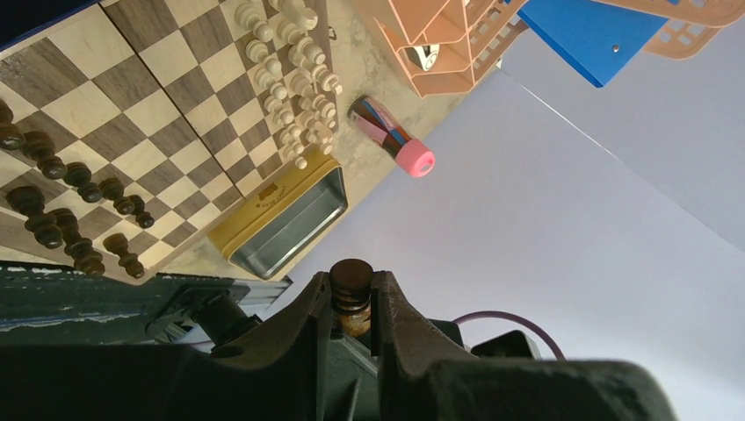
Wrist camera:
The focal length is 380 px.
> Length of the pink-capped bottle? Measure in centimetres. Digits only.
13.7
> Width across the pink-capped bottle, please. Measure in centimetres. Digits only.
3.7
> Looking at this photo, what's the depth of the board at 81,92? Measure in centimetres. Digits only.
21.2
